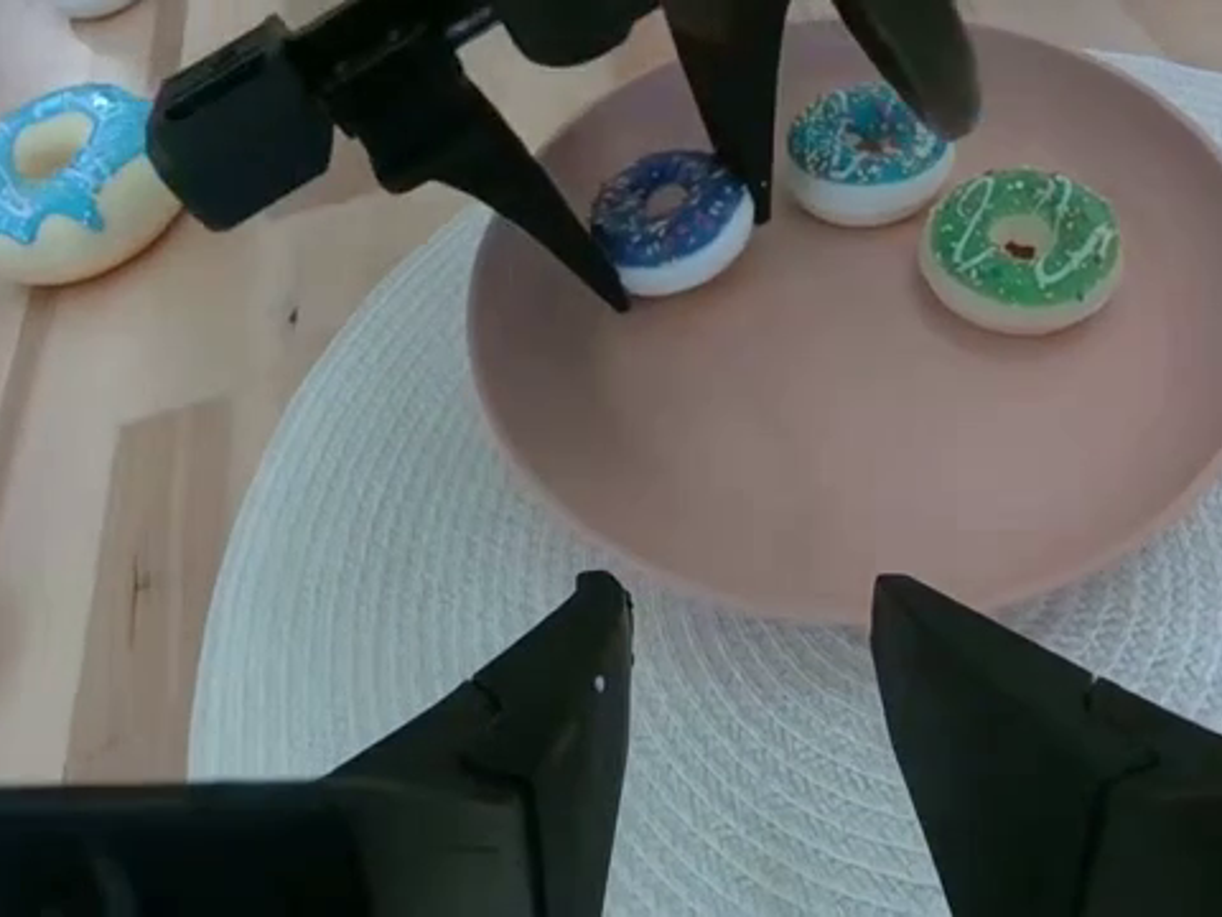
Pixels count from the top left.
Q1. If the image were wrongly displayed as its mirror image, which way would one look from the mini green donut at 1019,240 to find the small blue mini donut at 675,243, left or right? Answer in JSON.
A1. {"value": "right"}

Q2. A hand reaching in from which edge of the photo is less likely to knock the mini green donut at 1019,240, left or right? Answer in JSON.
A2. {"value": "left"}

